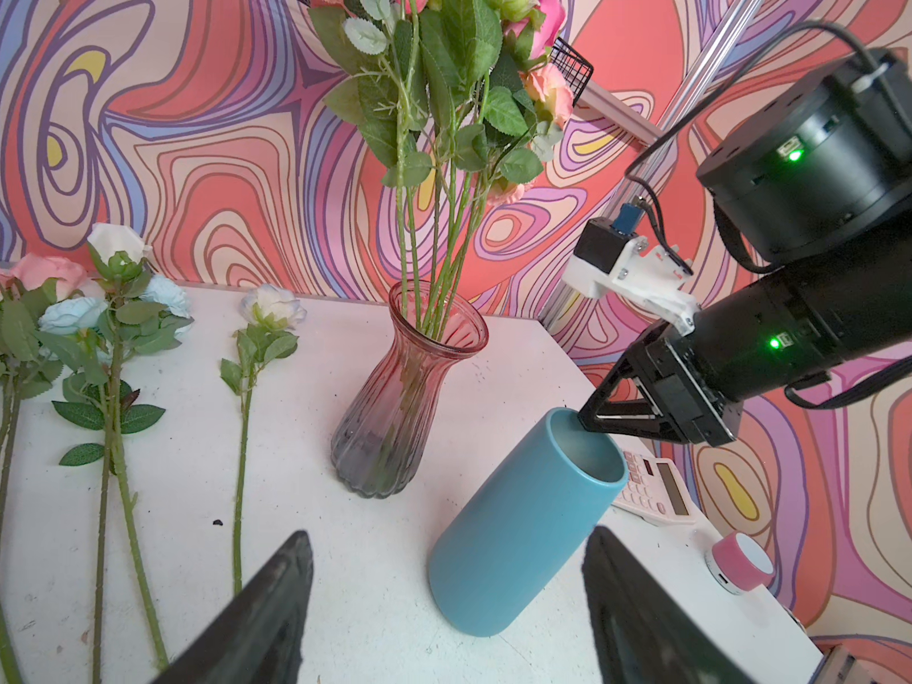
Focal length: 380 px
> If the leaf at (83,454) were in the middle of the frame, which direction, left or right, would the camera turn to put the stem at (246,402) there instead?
right
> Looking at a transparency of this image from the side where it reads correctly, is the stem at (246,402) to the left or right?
left
